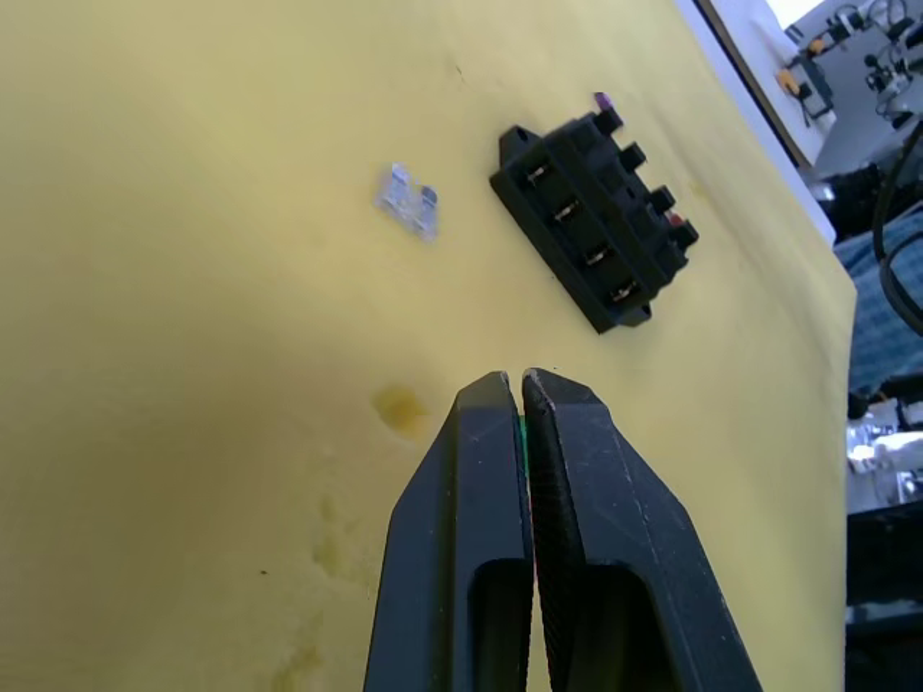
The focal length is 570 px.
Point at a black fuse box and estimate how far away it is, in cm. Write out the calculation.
Location: (603, 231)
Endpoints: (545, 137), (654, 296)
Apparent span = √((654 − 545)² + (296 − 137)²) = 193 px
Physical span ≈ 6.1 cm
Depth = focal length × physical span / apparent span = 570 × 6.1 / 193 = 18.0 cm
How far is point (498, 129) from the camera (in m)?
0.20
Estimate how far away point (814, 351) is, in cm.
33.4
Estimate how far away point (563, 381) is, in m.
0.09
